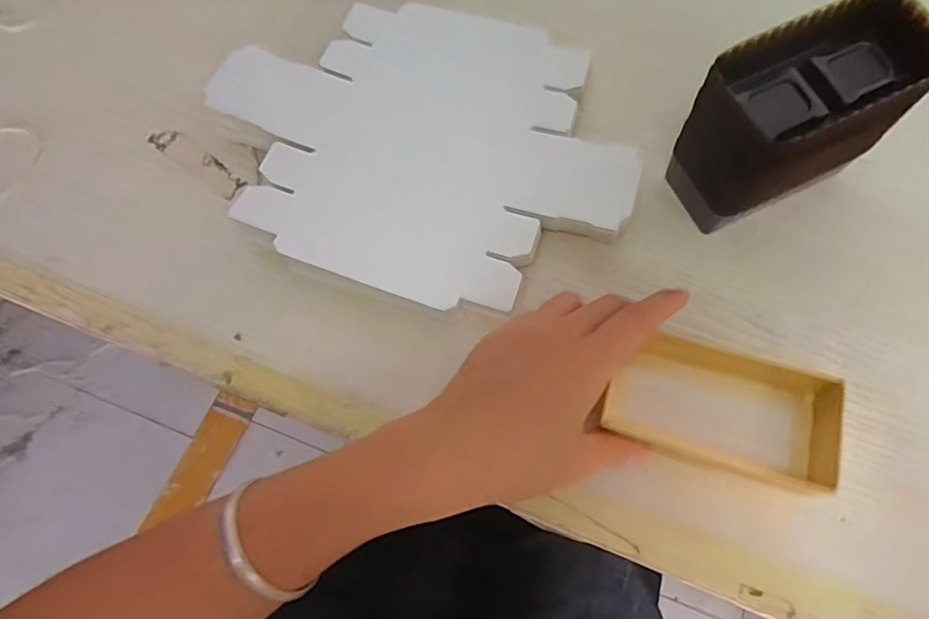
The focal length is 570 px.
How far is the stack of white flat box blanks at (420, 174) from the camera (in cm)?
33.0
